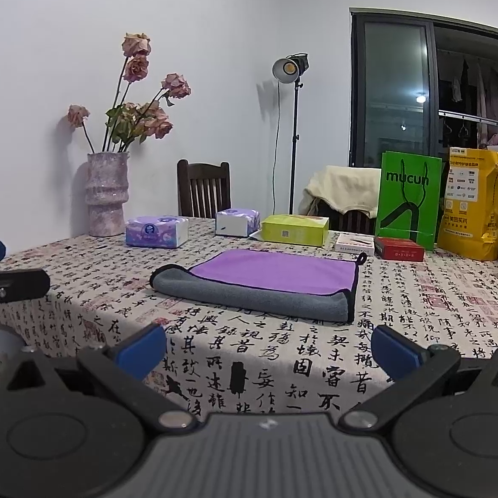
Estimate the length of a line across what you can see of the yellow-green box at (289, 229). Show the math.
Actual size ≈ 17.4 cm
Opposite edges: (261, 227), (327, 232)
Apparent size = √((327 − 261)² + (232 − 227)²) = 66 px
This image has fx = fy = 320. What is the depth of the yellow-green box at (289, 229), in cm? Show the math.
Depth = focal length × actual size ÷ apparent size = 320 × 17.4 ÷ 66 = 84.4 cm
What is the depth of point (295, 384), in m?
0.298
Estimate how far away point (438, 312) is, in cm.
41.8
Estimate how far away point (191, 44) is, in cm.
118.9
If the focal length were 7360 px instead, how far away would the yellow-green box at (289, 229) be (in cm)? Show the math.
Depth = focal length × actual size ÷ apparent size = 7360 × 17.4 ÷ 66 = 1940.4 cm
